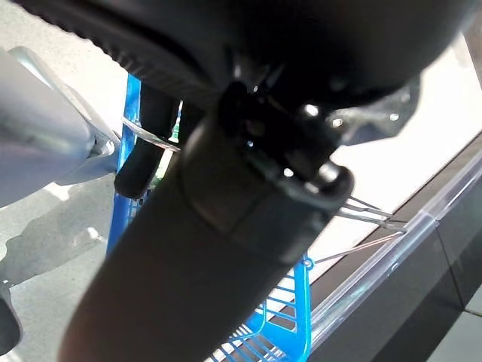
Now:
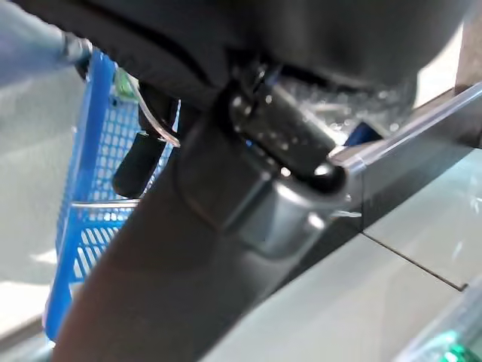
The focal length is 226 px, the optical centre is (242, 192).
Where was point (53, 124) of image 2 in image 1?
[100, 231]
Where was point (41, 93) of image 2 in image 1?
[92, 202]
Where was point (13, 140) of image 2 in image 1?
[61, 253]
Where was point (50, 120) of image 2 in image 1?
[98, 227]
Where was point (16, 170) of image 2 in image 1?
[60, 284]
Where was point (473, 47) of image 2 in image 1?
out of view
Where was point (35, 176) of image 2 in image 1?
[77, 290]
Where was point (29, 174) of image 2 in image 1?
[72, 288]
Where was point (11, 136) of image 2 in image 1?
[59, 249]
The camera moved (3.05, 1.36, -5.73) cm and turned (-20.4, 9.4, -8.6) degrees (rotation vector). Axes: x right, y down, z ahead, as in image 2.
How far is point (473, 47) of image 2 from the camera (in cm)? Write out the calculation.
In image 1: out of view, so can't triangulate
Depth ≈ 85.7 cm
